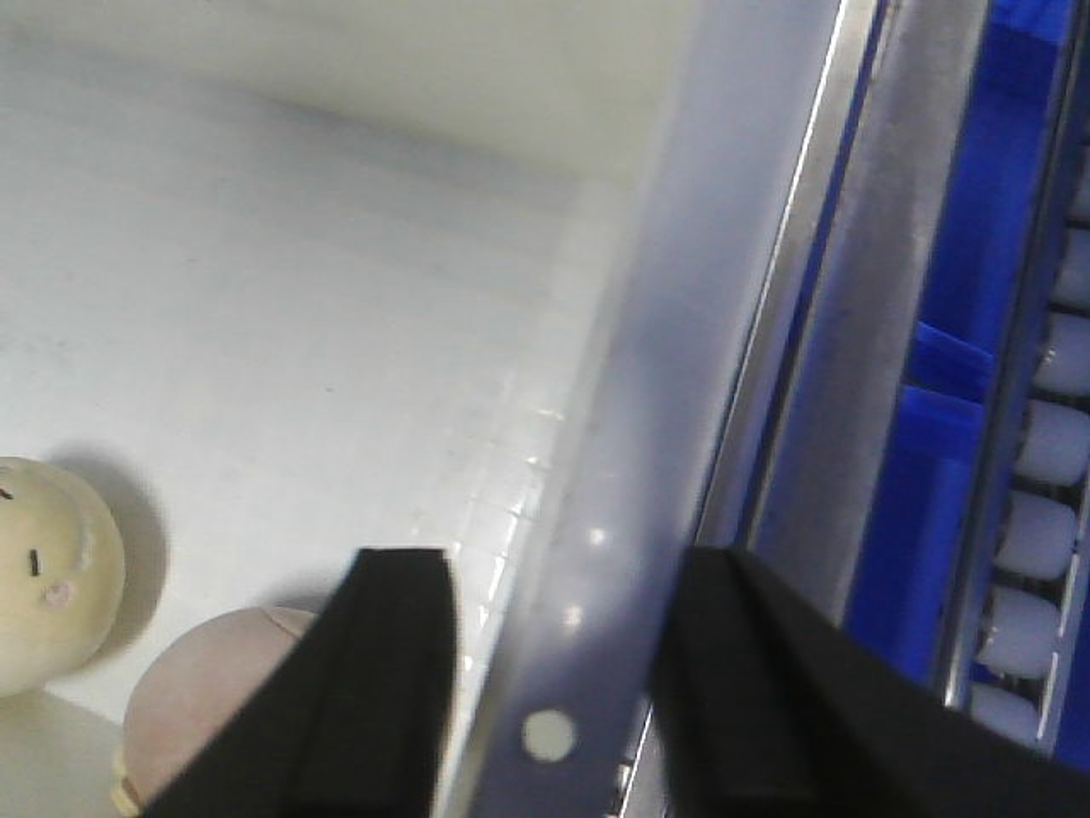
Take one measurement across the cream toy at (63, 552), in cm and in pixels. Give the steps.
Physical size ≈ 7.1 cm
Edges: (63, 469), (63, 675)
Apparent size = 675 - 469 = 206 px
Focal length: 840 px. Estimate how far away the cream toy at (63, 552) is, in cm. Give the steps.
Depth = focal length * physical size / apparent size = 840 * 7.1 / 206 = 29.0 cm
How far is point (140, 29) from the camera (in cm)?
31.2
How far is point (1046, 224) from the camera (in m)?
0.329
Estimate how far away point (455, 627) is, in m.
0.105
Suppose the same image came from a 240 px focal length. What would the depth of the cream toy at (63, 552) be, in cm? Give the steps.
Depth = focal length * physical size / apparent size = 240 * 7.1 / 206 = 8.3 cm
